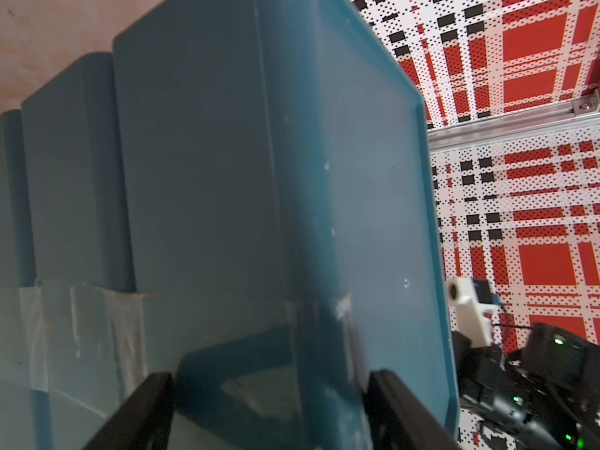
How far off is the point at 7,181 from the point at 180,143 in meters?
0.12

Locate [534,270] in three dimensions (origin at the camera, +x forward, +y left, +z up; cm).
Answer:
(63.8, -41.5, -7.4)

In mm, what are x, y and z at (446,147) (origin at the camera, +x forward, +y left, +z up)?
(734, -313, 160)

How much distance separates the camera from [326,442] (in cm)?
7.6

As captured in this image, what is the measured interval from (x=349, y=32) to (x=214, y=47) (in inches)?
1.98

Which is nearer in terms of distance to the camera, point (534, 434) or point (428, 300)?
point (428, 300)

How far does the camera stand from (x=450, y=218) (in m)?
0.72

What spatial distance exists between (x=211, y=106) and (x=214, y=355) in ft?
0.21

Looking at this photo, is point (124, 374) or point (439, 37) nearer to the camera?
point (124, 374)

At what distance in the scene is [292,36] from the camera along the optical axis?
7.6 cm

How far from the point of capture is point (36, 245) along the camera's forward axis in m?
0.14

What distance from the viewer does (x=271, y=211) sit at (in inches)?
3.02

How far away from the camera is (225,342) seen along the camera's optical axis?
8.5 centimetres

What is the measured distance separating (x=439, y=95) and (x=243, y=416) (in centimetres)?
66.8

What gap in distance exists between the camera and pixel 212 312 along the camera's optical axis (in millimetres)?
87

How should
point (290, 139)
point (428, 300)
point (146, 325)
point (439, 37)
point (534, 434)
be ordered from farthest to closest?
point (439, 37) > point (534, 434) > point (428, 300) > point (146, 325) > point (290, 139)

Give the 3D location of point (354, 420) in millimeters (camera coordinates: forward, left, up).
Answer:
(81, -12, -43)

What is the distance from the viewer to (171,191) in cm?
9.2

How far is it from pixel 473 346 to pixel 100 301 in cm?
41.2

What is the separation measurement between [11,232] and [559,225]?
2.537 ft

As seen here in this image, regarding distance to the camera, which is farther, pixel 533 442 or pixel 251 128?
pixel 533 442

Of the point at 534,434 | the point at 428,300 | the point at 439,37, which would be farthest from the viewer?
the point at 439,37

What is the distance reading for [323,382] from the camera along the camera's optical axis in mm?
76
